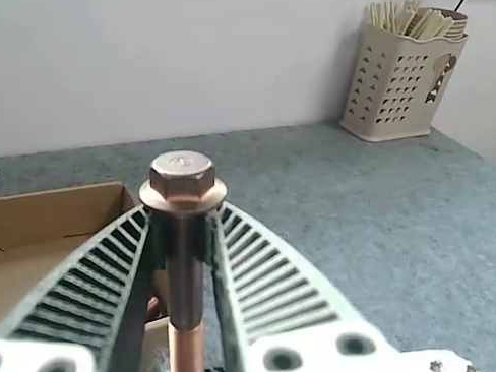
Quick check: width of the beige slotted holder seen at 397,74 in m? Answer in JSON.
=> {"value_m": 0.138}
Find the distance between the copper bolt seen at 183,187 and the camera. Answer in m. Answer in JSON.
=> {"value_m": 0.113}
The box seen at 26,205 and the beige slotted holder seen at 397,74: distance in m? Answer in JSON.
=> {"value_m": 0.487}
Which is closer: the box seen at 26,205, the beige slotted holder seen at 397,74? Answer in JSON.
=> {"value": "box"}
